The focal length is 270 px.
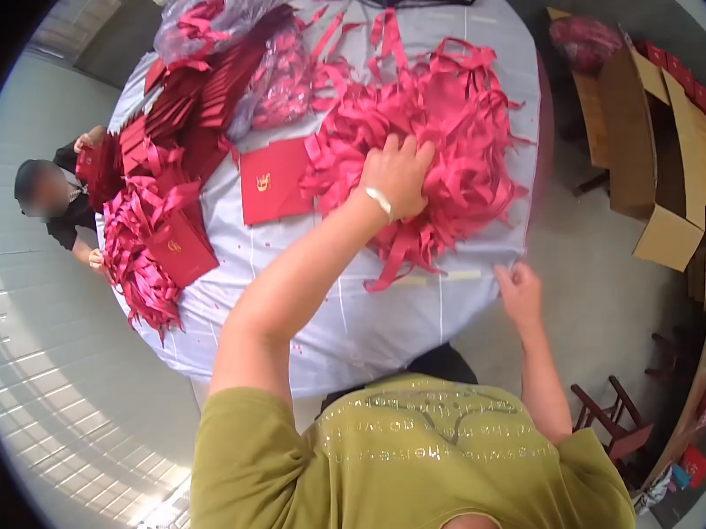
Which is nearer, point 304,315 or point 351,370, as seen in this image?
point 304,315

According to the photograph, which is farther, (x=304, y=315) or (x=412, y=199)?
(x=412, y=199)

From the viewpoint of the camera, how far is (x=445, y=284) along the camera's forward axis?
1.322 feet

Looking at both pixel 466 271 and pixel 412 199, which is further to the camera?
pixel 466 271

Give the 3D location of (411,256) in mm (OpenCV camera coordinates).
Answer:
(85, -12, 391)

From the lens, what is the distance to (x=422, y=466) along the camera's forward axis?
172 millimetres

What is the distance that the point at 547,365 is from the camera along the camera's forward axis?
304mm

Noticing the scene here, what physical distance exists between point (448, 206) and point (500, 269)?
0.137 meters

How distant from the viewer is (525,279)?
0.354 meters

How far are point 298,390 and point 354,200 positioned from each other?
37.1 centimetres

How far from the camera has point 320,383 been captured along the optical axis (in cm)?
46.6

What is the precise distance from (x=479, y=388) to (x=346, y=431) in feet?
0.525

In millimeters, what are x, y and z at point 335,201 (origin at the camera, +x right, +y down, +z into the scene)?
(-25, -88, 373)

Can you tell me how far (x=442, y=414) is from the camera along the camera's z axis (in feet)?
0.766

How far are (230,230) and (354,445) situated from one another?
433 mm

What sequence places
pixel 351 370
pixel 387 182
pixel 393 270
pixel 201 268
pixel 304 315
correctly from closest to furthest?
pixel 304 315 < pixel 387 182 < pixel 393 270 < pixel 351 370 < pixel 201 268

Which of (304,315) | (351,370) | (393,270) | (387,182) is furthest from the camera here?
(351,370)

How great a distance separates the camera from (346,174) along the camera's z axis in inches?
14.20

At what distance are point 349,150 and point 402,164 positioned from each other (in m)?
0.097

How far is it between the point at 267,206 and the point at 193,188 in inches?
7.10

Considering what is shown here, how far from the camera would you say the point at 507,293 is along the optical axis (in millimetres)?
364

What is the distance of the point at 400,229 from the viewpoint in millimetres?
386

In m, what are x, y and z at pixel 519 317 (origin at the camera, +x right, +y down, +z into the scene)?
(0.246, 0.079, 0.345)
